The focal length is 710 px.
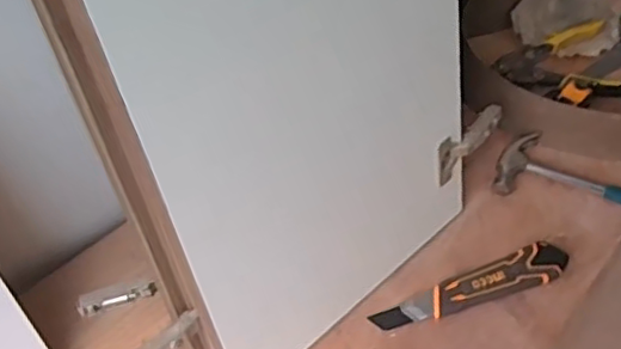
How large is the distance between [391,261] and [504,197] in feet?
0.58

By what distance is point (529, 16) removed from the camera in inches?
40.20

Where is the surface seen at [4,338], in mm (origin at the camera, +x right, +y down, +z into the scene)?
(-282, 151, 652)

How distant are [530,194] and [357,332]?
0.948 feet

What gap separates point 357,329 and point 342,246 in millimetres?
93

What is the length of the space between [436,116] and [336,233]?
15.9 centimetres

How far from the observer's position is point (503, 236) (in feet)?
2.74

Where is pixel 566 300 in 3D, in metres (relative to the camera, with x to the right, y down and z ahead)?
(0.280, 0.138, 0.774)

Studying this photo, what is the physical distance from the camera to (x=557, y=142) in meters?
0.90

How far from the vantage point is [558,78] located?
0.97 m

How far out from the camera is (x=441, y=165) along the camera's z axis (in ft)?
2.52

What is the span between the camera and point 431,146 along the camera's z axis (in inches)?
29.41

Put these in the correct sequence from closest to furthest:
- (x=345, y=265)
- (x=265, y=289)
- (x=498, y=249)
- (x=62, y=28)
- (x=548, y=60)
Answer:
1. (x=62, y=28)
2. (x=265, y=289)
3. (x=345, y=265)
4. (x=498, y=249)
5. (x=548, y=60)

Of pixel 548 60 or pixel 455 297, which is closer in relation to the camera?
pixel 455 297

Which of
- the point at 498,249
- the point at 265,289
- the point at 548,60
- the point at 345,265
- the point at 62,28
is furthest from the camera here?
the point at 548,60

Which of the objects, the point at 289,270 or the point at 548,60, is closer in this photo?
the point at 289,270

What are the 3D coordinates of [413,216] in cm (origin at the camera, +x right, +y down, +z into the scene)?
(11.4, 4.7, 78.0)

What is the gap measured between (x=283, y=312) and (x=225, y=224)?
0.511 ft

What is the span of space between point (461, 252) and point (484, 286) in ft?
0.20

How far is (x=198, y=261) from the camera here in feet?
1.86

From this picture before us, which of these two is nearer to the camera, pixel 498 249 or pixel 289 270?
pixel 289 270

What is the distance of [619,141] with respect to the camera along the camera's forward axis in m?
0.87

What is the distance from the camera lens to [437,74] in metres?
0.70
